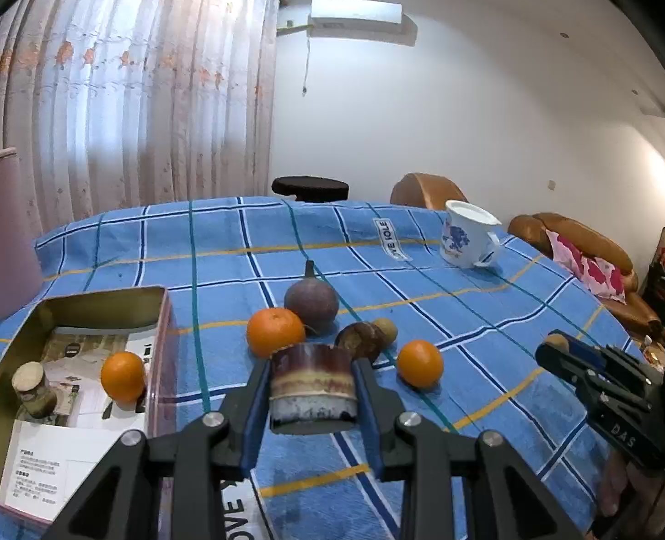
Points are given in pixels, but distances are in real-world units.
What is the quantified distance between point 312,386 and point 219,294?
22.6 cm

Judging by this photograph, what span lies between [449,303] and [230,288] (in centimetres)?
26.3

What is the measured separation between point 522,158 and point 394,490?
3091mm

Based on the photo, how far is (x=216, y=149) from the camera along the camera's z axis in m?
1.635

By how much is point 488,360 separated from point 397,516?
0.181 m

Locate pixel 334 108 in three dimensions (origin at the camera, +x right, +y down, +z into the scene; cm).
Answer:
(3.8, -147.6, 224.5)

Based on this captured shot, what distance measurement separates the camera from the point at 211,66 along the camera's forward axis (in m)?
1.270

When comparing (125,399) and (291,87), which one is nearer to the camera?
(125,399)

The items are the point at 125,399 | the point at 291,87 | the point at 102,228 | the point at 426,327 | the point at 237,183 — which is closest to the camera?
the point at 125,399

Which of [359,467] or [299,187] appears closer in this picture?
[359,467]

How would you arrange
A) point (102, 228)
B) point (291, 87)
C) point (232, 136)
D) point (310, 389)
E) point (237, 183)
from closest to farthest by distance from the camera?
1. point (310, 389)
2. point (102, 228)
3. point (232, 136)
4. point (237, 183)
5. point (291, 87)

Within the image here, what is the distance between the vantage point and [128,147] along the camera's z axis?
3.017 ft

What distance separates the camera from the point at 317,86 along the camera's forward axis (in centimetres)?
215.9

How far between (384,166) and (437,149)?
21.06 inches

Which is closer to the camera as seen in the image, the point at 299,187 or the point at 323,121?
the point at 299,187

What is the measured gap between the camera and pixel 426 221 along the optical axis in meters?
0.521

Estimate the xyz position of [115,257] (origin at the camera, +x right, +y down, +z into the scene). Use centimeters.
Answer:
(-30.6, -2.6, 31.1)

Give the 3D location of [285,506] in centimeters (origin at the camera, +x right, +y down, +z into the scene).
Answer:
(-2.3, 12.4, 10.7)

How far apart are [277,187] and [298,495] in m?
2.098

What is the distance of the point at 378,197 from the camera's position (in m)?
2.543

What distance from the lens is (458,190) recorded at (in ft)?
4.638

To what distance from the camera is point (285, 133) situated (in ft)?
7.740

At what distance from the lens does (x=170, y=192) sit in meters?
1.208
